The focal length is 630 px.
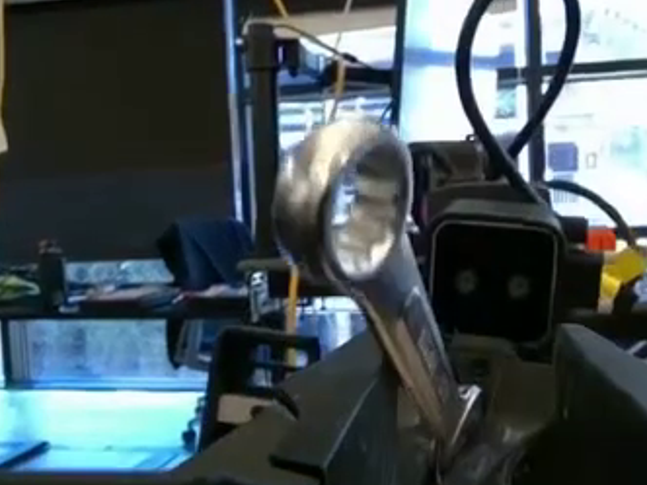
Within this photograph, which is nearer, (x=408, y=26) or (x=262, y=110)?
(x=408, y=26)

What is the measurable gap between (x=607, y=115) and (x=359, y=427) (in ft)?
9.977

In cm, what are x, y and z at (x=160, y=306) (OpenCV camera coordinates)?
(-51.7, 20.9, 212.5)

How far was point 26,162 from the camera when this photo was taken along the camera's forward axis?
3.016m

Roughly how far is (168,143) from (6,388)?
183.1cm

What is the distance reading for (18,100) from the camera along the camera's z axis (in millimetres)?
2988

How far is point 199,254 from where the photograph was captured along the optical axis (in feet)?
8.927

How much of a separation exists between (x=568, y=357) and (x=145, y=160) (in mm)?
2940

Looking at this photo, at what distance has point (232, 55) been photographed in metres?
2.766

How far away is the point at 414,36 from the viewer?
2.671ft

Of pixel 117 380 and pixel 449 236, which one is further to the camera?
pixel 117 380

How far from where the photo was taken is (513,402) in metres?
0.172

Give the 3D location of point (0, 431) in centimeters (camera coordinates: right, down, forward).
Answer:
(-154.5, 91.8, 324.7)

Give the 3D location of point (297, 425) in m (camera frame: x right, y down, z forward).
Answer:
(-0.003, 0.020, 0.070)

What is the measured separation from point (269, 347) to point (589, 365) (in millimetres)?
163

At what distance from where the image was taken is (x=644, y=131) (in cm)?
272.6

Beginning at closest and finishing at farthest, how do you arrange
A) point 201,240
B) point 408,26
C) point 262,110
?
point 408,26, point 262,110, point 201,240

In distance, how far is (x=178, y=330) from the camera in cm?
319.2

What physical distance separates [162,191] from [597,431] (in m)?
2.919

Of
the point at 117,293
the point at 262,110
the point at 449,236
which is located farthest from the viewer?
the point at 117,293

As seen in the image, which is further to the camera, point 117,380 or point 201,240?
point 117,380

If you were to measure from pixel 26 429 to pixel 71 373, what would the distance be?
415 mm

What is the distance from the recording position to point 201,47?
2.787 metres
